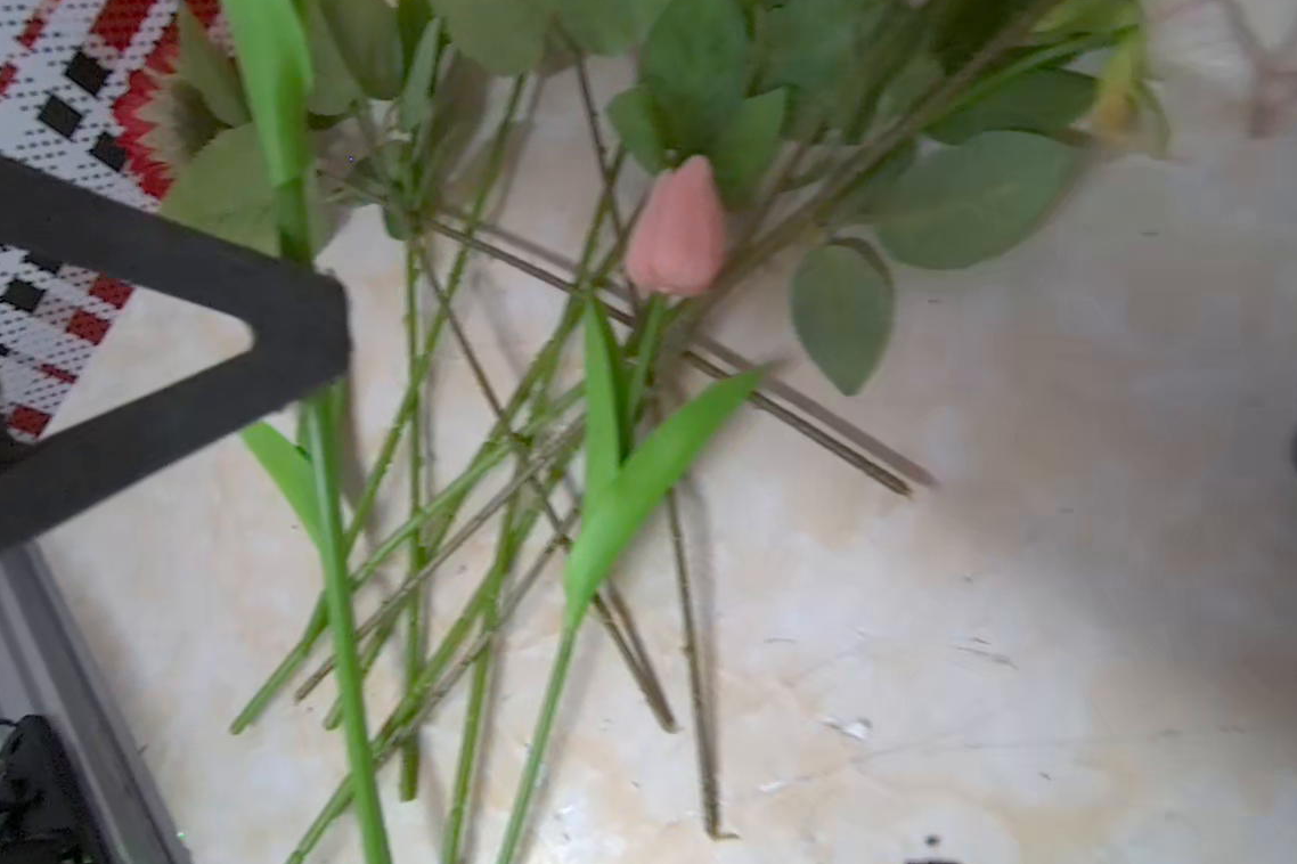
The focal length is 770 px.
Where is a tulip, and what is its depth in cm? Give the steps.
Location: (677, 246)
Edges: (639, 216), (726, 235)
Apparent span = sqrt((726 - 639)^2 + (235 - 216)^2) = 89 px
True span ≈ 3.1 cm
Depth = focal length * true span / apparent span = 770 * 3.1 / 89 = 26.8 cm
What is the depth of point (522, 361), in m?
0.35
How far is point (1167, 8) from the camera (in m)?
0.21
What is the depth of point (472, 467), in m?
0.34
